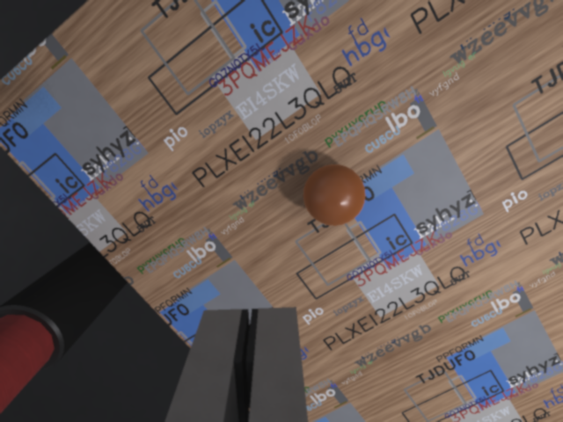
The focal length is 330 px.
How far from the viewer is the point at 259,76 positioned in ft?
0.987

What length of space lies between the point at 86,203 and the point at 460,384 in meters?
0.484

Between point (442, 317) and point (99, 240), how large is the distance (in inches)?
15.40

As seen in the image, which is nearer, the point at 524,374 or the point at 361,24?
the point at 361,24

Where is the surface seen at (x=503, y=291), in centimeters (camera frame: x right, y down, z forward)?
(24.8, 9.0, 36.8)

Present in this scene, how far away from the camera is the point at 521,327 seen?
38.2 centimetres

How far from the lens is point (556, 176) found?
327 millimetres

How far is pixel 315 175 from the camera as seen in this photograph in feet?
0.959

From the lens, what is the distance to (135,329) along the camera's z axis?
1.343m

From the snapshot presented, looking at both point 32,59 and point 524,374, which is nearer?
point 32,59

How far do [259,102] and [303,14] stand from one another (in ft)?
0.270

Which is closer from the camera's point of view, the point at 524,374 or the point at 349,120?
the point at 349,120

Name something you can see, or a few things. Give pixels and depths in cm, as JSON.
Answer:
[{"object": "ball", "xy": [334, 194], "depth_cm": 27.7}]

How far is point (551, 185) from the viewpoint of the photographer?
33.0cm

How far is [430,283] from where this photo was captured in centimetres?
36.5

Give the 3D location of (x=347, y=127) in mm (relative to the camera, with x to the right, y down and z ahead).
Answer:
(63, -79, 314)

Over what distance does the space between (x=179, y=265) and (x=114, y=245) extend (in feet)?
0.235

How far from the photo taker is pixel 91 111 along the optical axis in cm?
31.1
